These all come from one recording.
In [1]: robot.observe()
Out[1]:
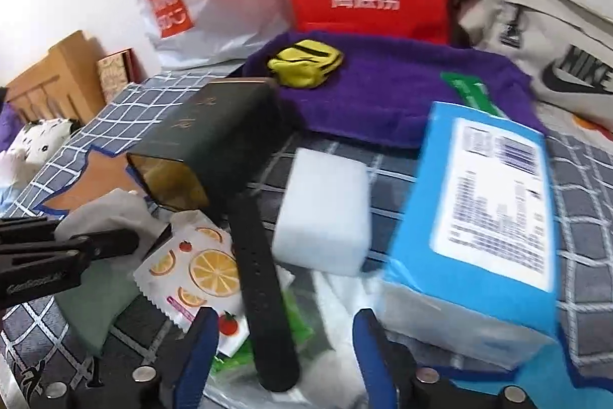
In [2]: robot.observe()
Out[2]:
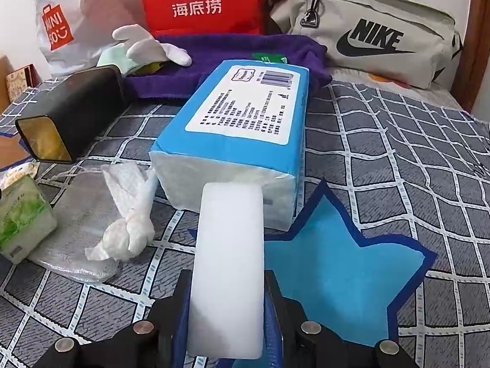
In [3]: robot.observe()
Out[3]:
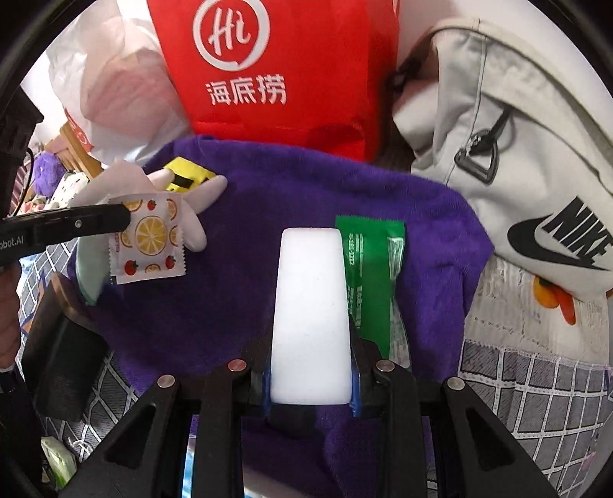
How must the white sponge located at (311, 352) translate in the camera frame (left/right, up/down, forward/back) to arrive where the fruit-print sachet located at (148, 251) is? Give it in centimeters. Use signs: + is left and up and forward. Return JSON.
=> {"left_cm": 11.5, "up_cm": 4.0, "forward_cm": 5.5}
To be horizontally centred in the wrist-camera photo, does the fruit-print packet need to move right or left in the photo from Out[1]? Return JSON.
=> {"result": "right"}
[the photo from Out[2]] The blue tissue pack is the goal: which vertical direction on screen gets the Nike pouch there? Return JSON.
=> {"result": "down"}
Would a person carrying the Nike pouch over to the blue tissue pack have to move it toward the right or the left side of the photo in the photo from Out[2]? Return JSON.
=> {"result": "left"}
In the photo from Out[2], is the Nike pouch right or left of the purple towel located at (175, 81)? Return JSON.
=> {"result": "right"}
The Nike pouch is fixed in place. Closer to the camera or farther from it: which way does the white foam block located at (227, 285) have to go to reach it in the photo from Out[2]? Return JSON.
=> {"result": "farther"}
